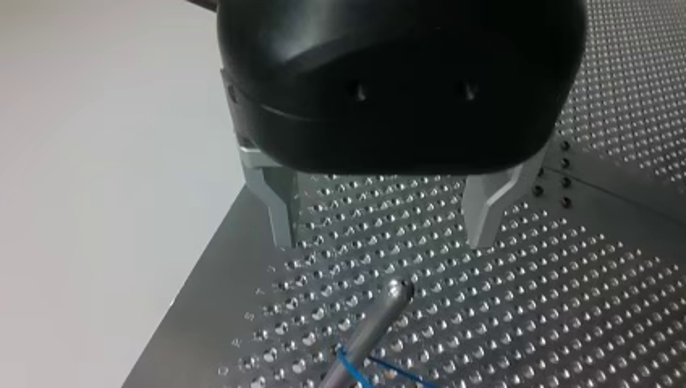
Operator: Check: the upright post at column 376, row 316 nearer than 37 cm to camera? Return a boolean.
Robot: True
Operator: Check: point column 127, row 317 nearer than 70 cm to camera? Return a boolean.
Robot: True
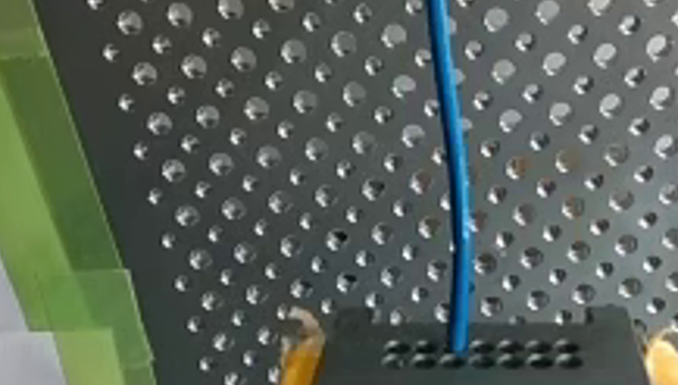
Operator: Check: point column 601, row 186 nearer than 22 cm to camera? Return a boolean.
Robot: False
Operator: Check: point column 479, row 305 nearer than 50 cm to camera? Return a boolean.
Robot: True
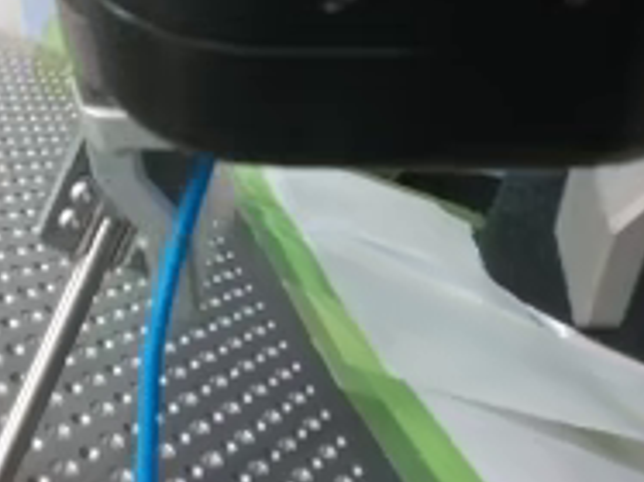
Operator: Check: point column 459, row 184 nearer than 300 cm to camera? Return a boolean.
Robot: True
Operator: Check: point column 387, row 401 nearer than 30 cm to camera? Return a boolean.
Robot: False
